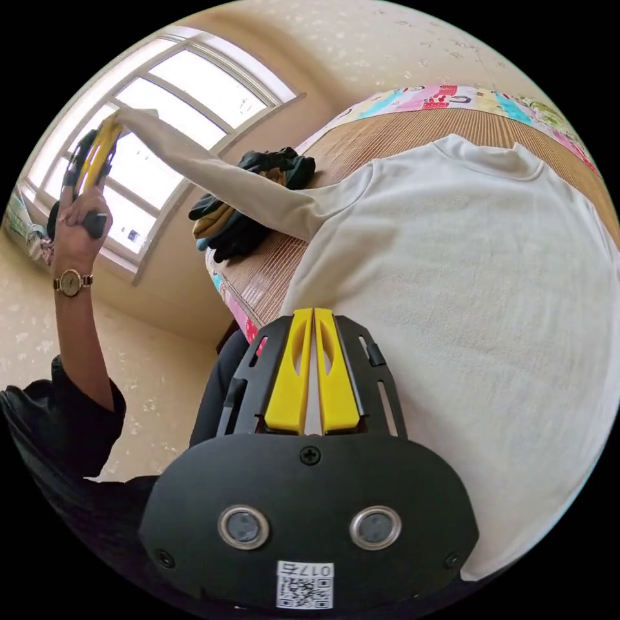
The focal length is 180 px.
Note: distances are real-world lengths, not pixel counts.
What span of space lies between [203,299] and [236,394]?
142.0 cm

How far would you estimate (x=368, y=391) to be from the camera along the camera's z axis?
69 mm

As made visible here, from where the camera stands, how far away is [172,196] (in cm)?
82.6

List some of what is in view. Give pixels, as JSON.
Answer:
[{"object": "white shirt", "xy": [465, 310]}]

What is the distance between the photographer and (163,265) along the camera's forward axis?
3.243ft

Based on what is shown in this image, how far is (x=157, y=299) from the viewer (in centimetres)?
105.0

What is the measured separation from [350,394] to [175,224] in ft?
4.630

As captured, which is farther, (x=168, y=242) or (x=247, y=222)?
(x=168, y=242)

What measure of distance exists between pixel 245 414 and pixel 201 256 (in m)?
1.363

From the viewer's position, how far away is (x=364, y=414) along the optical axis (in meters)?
0.061

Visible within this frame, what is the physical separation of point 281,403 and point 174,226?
55.06 inches

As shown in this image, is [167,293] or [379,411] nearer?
[379,411]

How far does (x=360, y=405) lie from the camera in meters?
0.064

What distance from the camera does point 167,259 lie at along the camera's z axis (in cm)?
99.0

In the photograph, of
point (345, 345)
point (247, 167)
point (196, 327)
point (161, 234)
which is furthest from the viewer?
point (196, 327)

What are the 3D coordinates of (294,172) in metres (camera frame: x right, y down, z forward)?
(-0.034, -0.361, 0.364)

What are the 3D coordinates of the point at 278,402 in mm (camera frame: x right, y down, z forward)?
(-12, 33, 66)

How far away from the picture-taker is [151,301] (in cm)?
102.7
